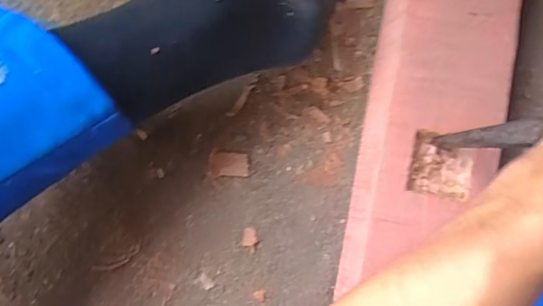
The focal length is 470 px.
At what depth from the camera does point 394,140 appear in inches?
14.64

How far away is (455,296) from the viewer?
6.94 inches

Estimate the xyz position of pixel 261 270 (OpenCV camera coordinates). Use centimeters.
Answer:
(-0.8, 10.1, 40.4)

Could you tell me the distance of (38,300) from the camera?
37.5 centimetres

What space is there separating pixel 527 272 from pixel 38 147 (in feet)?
0.824

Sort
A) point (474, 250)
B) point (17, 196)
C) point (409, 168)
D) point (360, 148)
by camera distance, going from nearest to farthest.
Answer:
point (474, 250) < point (17, 196) < point (409, 168) < point (360, 148)

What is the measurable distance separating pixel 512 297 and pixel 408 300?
3.8 centimetres

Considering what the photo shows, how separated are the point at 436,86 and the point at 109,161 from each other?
0.901 feet

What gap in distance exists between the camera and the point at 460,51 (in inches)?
14.96

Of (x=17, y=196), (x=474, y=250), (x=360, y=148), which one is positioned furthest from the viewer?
(x=360, y=148)

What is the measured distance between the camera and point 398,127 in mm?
373

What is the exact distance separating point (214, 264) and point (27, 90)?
0.208 meters

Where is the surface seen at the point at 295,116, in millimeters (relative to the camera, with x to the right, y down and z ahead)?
(21, -33, 423)

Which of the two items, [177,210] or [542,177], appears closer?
[542,177]

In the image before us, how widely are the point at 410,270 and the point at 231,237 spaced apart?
23.4cm

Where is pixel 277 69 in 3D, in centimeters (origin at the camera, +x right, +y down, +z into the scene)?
(0.6, -7.4, 42.1)

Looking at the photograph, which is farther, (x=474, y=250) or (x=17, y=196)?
(x=17, y=196)

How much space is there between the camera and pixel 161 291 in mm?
391

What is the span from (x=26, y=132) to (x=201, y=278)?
0.194 m

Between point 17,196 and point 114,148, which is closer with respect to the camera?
point 17,196

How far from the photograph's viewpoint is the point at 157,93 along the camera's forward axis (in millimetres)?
310

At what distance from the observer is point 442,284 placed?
181 mm

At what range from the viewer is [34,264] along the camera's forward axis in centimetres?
37.8
